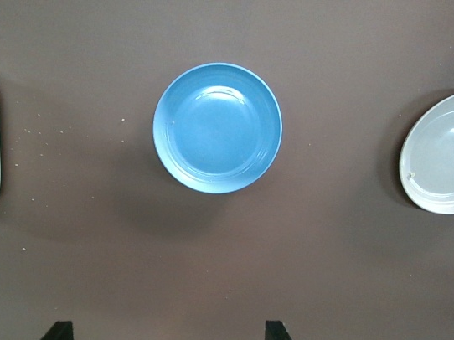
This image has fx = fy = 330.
Tell me the width of the blue plate seen at (217, 121) in the real world. Tell me briefly.

Around 19.6cm, I'd say.

Depth estimate for the blue plate seen at (217, 121), please. Tell me briefly.

51.4cm.

